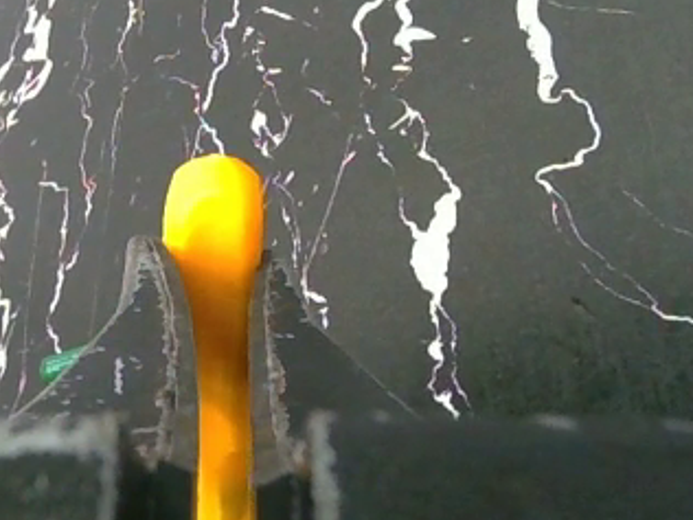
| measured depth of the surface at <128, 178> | 12.0 inches |
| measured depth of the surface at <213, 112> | 11.5 inches |
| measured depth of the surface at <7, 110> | 14.8 inches |
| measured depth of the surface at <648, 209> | 7.8 inches |
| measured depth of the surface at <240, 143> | 11.0 inches |
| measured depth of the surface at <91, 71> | 13.7 inches |
